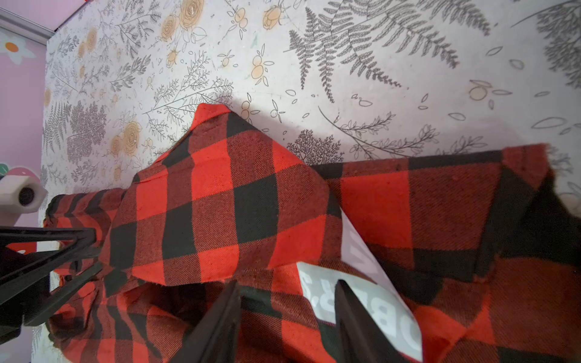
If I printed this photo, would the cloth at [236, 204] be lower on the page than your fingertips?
No

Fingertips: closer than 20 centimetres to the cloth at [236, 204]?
Yes

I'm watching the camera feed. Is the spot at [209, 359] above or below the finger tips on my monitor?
Below

